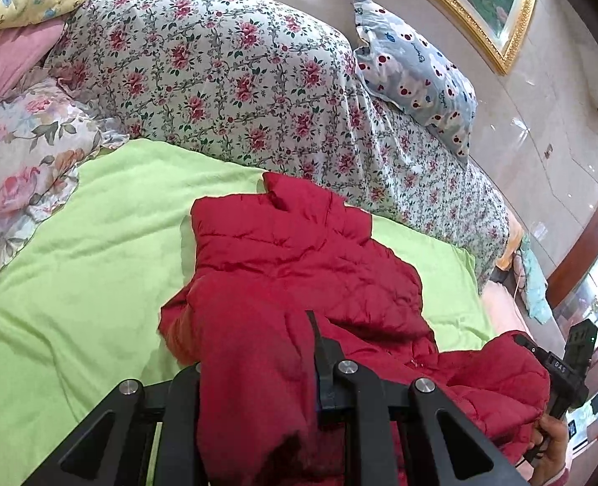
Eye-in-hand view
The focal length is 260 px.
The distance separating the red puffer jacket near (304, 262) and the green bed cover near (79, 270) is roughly 12.3 inches.
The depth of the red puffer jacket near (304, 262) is 14.0 inches.
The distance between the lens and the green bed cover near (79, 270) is 9.6 inches.
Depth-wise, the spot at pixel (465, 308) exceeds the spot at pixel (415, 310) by 8.4 inches.
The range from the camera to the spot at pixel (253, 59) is 15.5 inches.
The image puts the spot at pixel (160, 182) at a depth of 15.7 inches.
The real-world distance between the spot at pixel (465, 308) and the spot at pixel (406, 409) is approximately 30.6 inches.
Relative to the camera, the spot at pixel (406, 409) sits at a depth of 2.5 inches.
